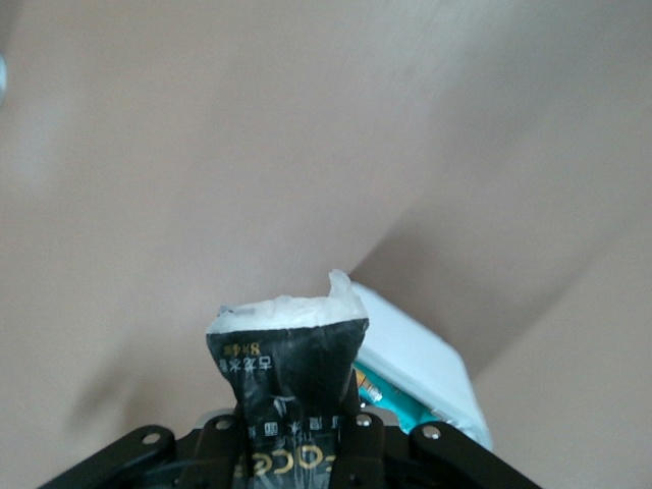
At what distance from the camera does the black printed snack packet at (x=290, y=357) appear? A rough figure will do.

0.10 m

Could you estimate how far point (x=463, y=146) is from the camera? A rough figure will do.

0.33 m

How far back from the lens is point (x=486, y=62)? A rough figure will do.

0.31 m

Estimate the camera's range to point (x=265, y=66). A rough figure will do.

0.34 m

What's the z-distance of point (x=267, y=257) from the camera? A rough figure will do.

0.39 m

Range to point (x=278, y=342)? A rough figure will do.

0.10 m

